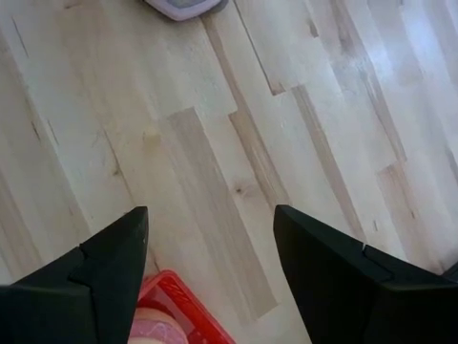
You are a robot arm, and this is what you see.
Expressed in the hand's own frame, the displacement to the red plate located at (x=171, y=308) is 27 mm to the left, 154 mm down and 116 mm forward.
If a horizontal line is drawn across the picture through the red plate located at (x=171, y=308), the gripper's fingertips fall above it.
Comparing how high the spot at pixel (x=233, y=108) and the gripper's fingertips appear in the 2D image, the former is higher.
